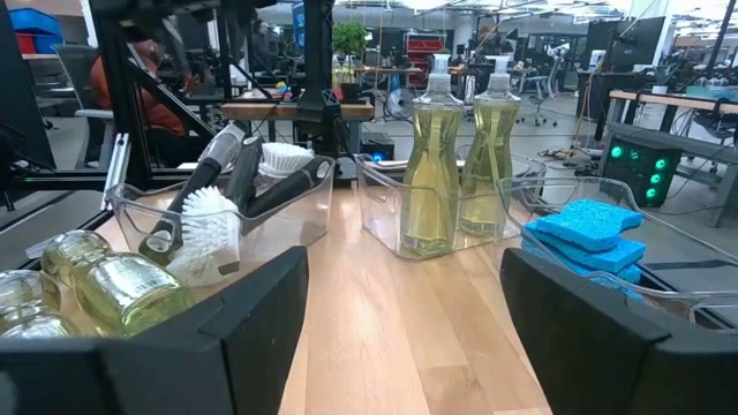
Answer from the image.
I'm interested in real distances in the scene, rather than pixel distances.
point [119, 296] ↔ point [442, 346] distance: 28.3cm
camera range to point [618, 167]: 298.9cm
point [562, 216] distance to camera: 41.3cm
farther from camera (point [55, 176] vs point [442, 346]): Point [55, 176]
point [119, 296] depth estimate: 29.3cm
point [376, 210] depth value: 55.1cm
depth at point [592, 168]: 329.4cm
